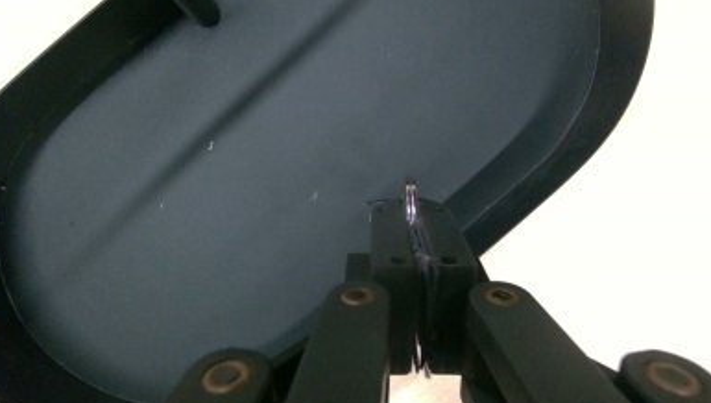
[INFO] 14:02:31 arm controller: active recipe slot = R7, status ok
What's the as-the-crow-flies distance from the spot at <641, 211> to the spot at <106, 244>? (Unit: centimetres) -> 24.8 centimeters.
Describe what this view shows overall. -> A black gripper reaches in from the bottom of the view over a dark tray with rounded ends and a raised rim. Something thin and shiny sits between its fingertips, and a few tiny pale specks lie on the tray's floor. The area around the tray is pale and brightly lit.
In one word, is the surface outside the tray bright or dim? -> Bright
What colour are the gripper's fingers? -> The gripper's fingers are black.
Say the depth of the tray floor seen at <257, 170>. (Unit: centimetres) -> 17.5 centimeters.
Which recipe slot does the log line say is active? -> Slot R7
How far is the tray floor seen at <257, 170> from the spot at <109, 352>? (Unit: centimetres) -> 10.4 centimeters.
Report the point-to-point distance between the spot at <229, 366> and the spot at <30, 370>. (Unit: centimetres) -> 16.4 centimeters.
